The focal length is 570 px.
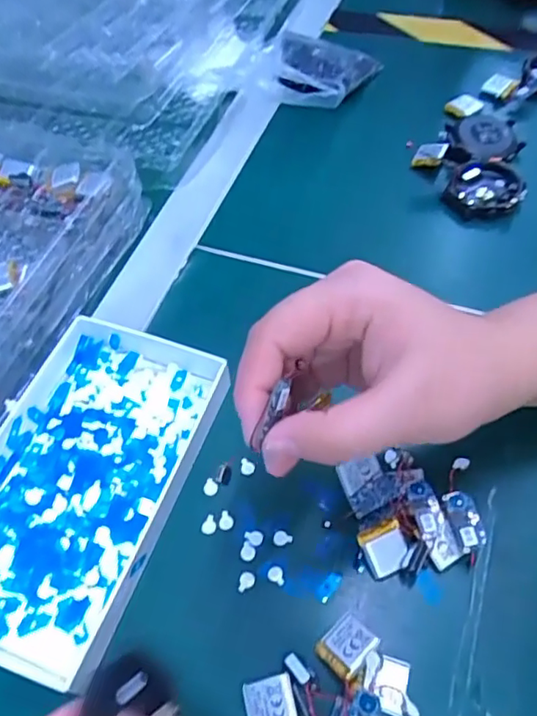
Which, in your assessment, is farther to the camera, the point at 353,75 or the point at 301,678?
the point at 353,75

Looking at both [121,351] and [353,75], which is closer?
[121,351]

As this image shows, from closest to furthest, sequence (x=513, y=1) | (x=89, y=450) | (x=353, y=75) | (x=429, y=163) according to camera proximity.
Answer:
(x=89, y=450), (x=429, y=163), (x=353, y=75), (x=513, y=1)

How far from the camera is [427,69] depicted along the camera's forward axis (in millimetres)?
511

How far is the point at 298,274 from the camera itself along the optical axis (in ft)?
1.264

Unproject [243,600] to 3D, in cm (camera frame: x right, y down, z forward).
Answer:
(-1.2, 11.7, 27.3)

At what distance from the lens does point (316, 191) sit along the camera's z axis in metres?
0.457

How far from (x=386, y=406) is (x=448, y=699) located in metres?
0.142

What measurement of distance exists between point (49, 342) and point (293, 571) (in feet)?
0.698

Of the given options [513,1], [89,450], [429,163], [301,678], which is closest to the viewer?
[301,678]

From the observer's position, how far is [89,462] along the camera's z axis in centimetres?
31.0

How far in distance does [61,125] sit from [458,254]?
341 mm

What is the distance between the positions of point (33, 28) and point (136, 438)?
0.384 m

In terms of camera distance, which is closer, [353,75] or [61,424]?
[61,424]

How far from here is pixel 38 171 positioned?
397 millimetres

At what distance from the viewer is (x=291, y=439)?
0.202 metres

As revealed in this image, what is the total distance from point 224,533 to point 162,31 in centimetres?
41.9

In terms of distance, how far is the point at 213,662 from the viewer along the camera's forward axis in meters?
0.257

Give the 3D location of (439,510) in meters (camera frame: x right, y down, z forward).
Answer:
(0.083, 0.074, 0.278)

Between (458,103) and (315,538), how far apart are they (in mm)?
364

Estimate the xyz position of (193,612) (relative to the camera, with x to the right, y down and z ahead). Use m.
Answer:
(-0.036, 0.122, 0.270)

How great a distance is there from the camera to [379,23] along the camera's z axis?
0.541 m

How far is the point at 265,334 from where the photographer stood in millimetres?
204
